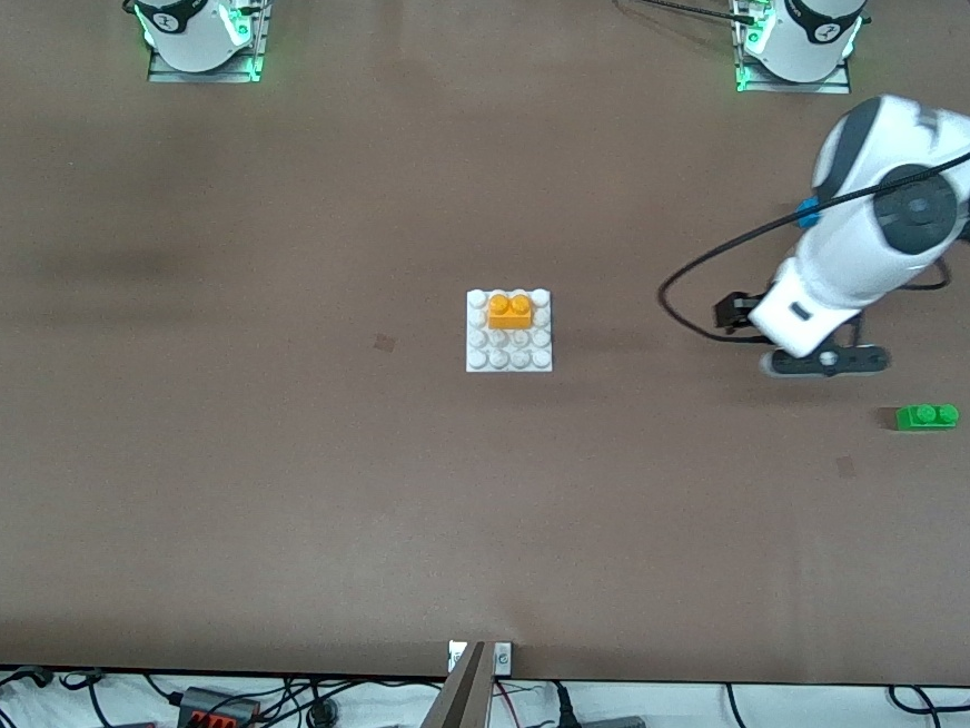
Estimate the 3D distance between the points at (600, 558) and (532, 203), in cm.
56.0
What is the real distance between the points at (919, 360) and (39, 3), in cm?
161.4
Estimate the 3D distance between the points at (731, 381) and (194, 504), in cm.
80.2
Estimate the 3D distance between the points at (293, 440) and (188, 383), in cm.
18.5
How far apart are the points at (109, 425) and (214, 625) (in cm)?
33.0
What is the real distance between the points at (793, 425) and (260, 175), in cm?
92.8
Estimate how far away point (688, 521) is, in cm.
102.3
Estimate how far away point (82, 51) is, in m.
1.286
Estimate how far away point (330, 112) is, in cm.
124.2
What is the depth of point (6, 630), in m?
0.976
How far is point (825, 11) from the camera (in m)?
1.121
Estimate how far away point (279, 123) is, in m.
1.239
